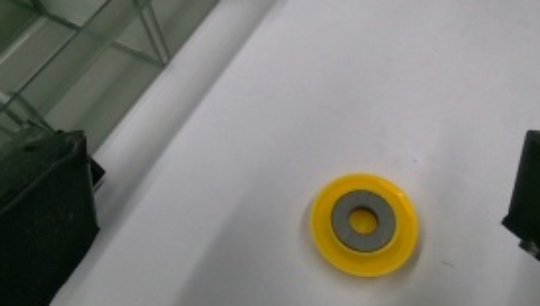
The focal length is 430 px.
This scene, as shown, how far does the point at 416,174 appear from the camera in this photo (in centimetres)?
13.2

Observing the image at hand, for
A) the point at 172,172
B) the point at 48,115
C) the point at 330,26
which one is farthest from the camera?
the point at 330,26

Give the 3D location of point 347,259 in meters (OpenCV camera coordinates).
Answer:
(0.021, 0.028, 0.114)

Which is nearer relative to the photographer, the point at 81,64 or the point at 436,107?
the point at 81,64

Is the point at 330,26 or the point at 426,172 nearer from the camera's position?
the point at 426,172

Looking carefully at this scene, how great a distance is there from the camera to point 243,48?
0.528 ft

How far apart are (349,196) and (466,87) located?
0.061 meters

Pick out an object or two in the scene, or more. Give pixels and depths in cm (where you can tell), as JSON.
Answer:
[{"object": "white counter", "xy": [466, 34], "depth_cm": 15.6}, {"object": "small yellow ring", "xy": [363, 226]}]

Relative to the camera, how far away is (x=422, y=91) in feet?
0.479

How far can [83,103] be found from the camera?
4.97 inches

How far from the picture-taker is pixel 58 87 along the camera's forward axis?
114 millimetres

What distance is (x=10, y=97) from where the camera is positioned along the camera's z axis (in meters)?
0.104

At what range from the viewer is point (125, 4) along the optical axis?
123 mm

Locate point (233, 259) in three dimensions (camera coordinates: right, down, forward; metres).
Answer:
(-0.011, 0.031, 0.124)

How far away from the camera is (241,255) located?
12.4 cm

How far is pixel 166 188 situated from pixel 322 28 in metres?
0.083
